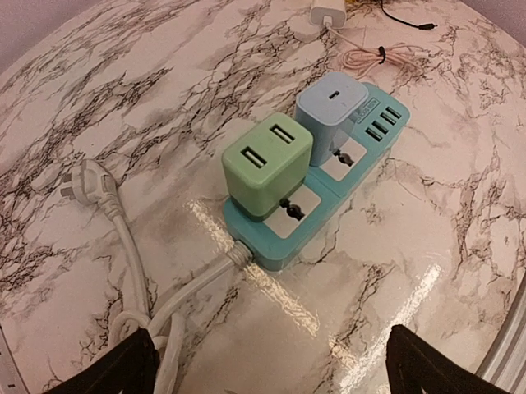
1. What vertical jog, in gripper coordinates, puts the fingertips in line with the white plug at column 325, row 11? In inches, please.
It's 6.9 in up.
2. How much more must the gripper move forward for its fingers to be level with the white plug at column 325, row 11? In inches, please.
Something like 10.5 in.
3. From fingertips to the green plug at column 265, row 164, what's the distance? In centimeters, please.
Around 7.4 cm, I'd say.
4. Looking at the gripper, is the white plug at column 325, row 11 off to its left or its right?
My answer: right.
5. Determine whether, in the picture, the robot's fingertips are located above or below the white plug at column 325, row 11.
The robot's fingertips appear below the white plug at column 325, row 11 in the picture.
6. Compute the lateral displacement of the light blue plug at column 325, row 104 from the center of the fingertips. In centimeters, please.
That's 2.8 cm right.
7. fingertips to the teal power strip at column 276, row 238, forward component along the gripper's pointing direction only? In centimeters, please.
6.7 cm along the approach axis.
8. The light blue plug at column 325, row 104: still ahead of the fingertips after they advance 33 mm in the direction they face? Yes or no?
yes
